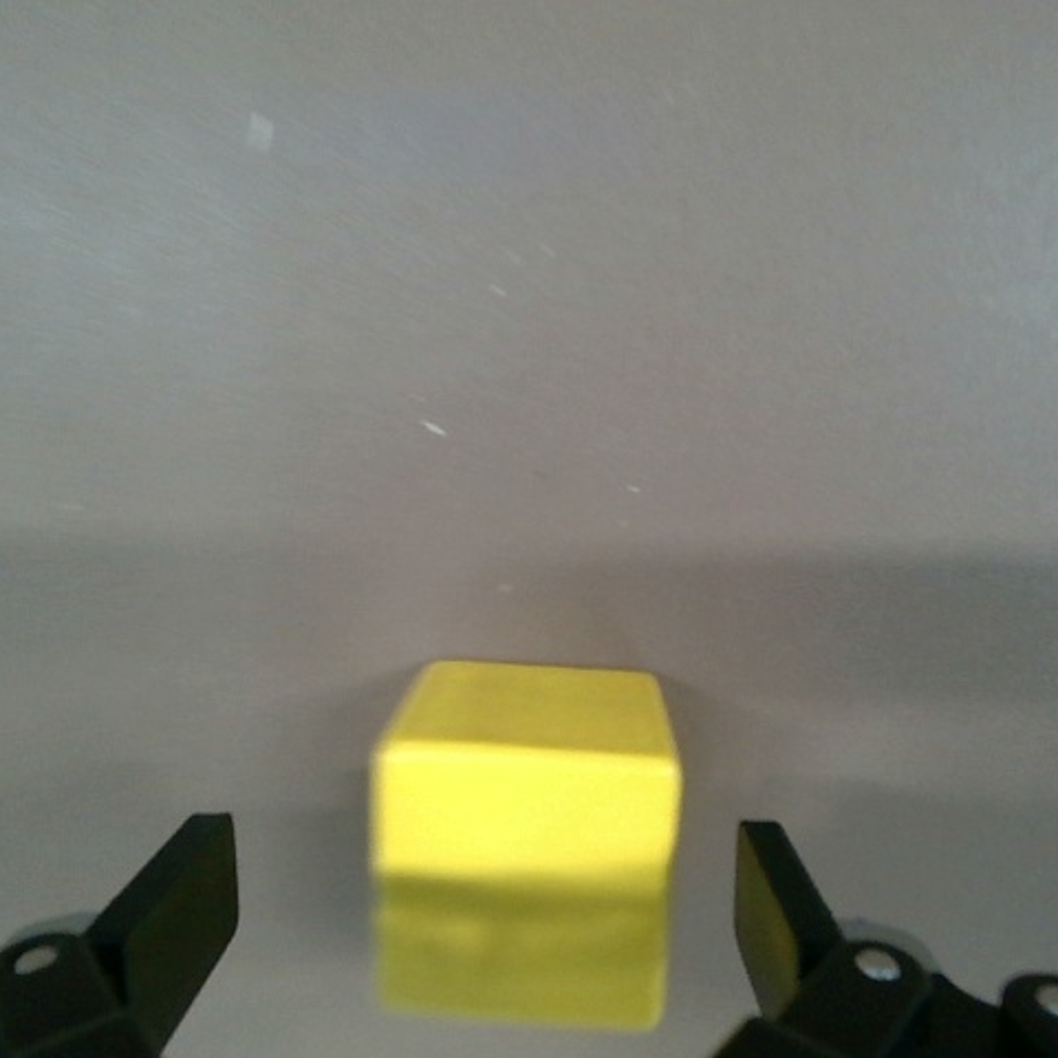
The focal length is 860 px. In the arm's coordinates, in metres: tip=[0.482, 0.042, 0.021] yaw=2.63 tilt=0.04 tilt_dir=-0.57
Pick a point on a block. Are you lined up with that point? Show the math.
Block: pixel (525, 796)
Where the gripper would land: (493, 842)
Offset right in the image ≈ 0.008 m
Offset up in the image ≈ 0.022 m
Image right, in the arm's axes = (cos(yaw), sin(yaw)) = (cos(2.63), sin(2.63)) = (-0.872, 0.490)
Image up, in the arm's axes = (-sin(yaw), cos(yaw)) = (-0.490, -0.872)
Move = offset right × image right + offset up × image up = 0.008 × (-0.872, 0.490) + 0.022 × (-0.490, -0.872) = (-0.018, -0.015) m
Goal = tip + move = (0.482, 0.042) + (-0.018, -0.015) = (0.464, 0.027) m
Distance to move = √((-0.018)² + (-0.015)²) = 0.023 m
Lined up (within 0.02 m)? 0.023 ≥ 0.02, so no
